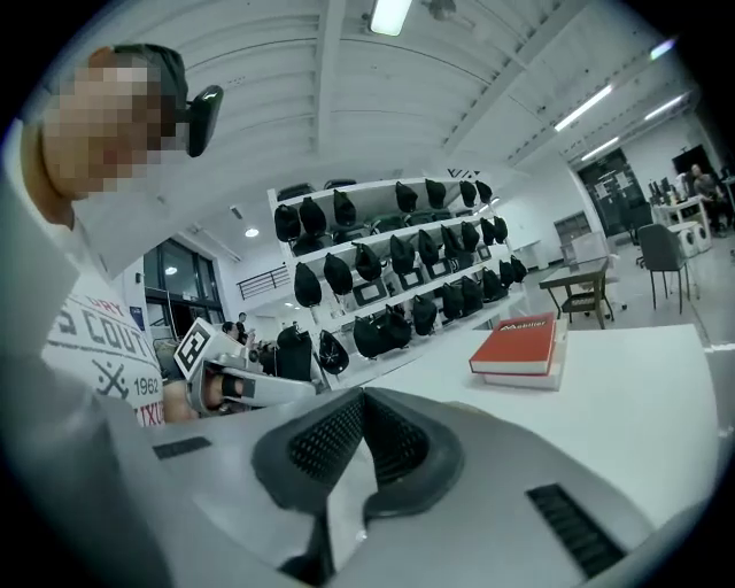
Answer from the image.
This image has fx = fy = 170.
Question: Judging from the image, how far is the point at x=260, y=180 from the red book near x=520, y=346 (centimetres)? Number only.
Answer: 246

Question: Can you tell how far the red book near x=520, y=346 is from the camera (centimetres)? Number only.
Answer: 30

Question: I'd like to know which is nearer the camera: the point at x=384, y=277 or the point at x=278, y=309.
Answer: point at x=384, y=277

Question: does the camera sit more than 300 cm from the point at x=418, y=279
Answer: No.

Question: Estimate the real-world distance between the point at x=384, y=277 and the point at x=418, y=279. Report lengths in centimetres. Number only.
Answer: 27

